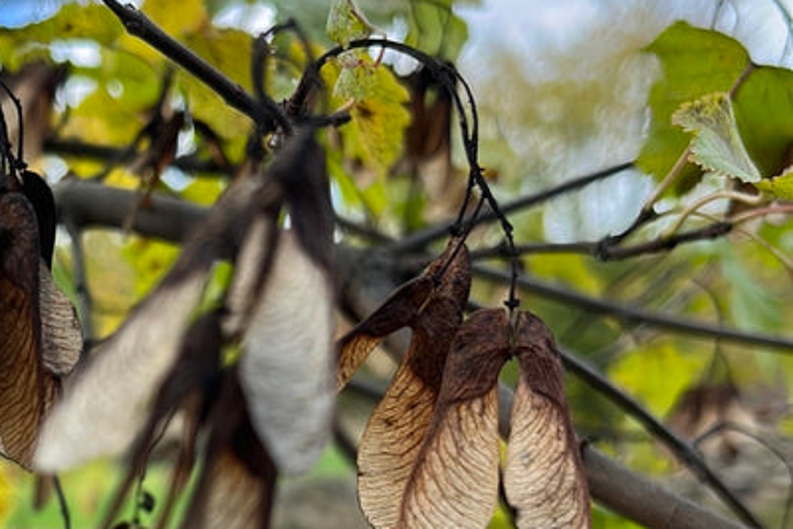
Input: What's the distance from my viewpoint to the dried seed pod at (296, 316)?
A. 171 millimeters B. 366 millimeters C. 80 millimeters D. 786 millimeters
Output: A.
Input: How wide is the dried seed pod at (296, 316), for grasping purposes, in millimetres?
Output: 8 millimeters
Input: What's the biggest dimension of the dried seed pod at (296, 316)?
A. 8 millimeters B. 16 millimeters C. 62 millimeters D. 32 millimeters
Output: D.
